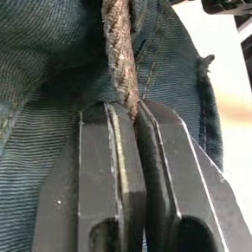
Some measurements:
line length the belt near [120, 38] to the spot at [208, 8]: 7.9 centimetres
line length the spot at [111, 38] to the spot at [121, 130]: 2.4 centimetres
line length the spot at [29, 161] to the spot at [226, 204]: 5.1 centimetres
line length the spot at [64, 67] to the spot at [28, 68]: 1.5 centimetres
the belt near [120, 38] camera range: 8.2 centimetres
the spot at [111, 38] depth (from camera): 8.2 centimetres
